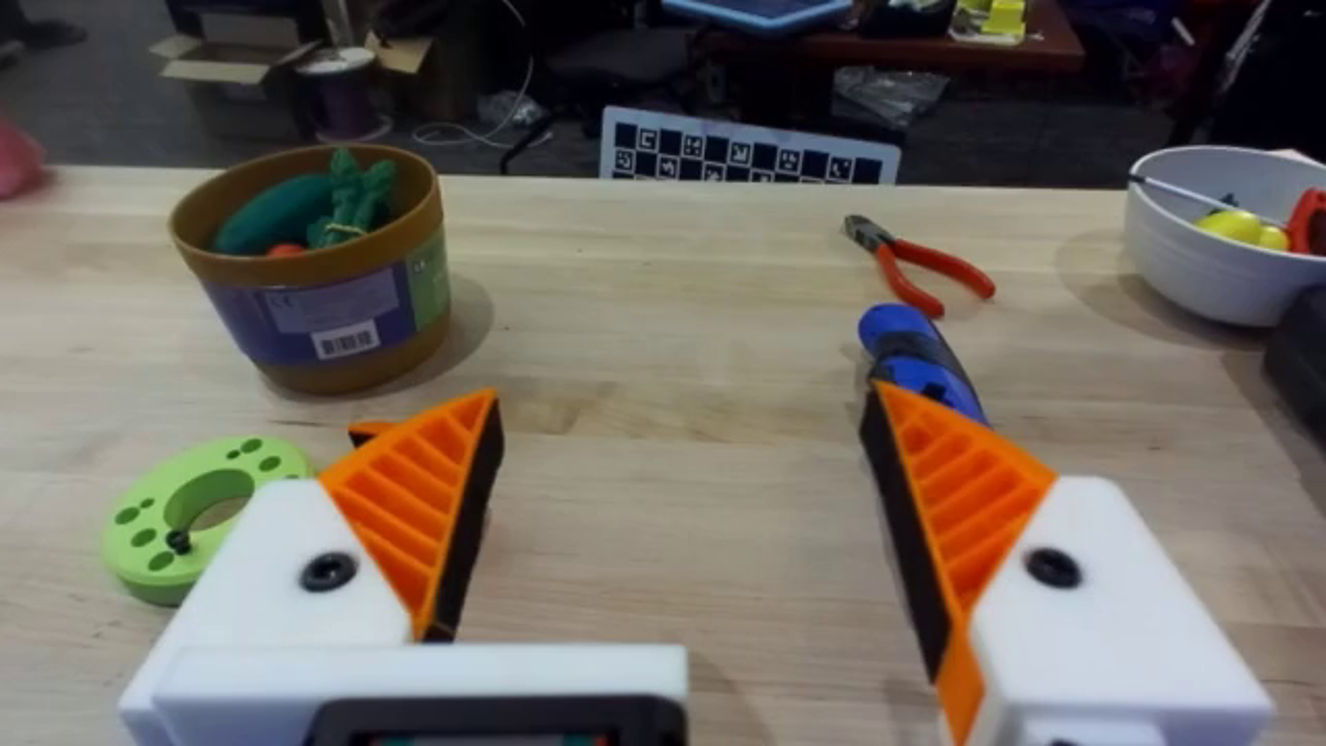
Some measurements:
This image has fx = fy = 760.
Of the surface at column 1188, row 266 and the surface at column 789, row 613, the surface at column 1188, row 266 is higher.
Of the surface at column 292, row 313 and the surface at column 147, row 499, the surface at column 147, row 499 is lower.
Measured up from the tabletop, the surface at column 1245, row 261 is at 63 mm.
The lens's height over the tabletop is 287 mm.
